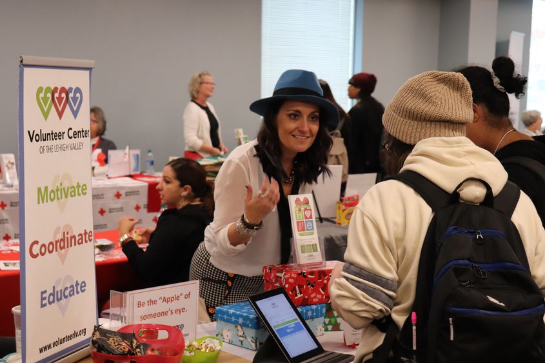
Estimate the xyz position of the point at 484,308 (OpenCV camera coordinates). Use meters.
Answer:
(0.43, 0.26, 1.22)

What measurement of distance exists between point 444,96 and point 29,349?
119 centimetres

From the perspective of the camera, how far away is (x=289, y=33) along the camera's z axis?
30.5 feet

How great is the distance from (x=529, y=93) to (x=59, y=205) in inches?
454

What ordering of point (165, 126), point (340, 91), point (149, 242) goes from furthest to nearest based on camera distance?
1. point (340, 91)
2. point (165, 126)
3. point (149, 242)

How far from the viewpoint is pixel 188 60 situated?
812 cm

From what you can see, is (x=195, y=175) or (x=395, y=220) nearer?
(x=395, y=220)

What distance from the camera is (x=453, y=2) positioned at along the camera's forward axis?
33.6 ft

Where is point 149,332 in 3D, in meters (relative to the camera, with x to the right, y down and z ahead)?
(-0.32, 0.39, 1.59)

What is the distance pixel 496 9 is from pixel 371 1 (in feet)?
7.34

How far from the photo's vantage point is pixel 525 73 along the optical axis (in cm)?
1091

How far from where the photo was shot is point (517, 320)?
1.23m

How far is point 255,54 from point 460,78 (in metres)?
7.35

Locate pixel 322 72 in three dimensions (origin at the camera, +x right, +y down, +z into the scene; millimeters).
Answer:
(796, -1747, 9727)

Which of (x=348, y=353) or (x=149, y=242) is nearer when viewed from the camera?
(x=348, y=353)

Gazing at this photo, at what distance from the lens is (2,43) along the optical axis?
6984 millimetres

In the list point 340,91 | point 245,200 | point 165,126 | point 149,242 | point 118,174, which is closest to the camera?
point 245,200

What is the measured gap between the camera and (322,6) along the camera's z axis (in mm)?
9586

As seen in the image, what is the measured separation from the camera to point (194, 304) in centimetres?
182

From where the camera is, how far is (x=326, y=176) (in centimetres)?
388

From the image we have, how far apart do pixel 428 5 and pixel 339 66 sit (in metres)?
2.00

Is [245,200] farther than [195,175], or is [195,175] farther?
[195,175]

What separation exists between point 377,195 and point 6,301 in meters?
2.17
